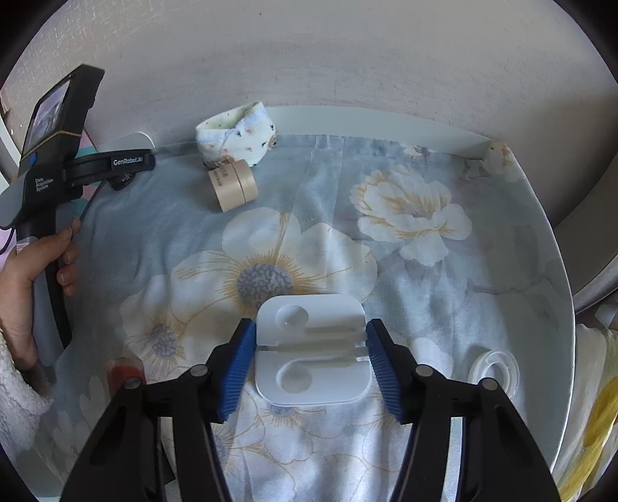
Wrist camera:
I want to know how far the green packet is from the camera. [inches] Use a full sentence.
This image doesn't seem to have a green packet in it.
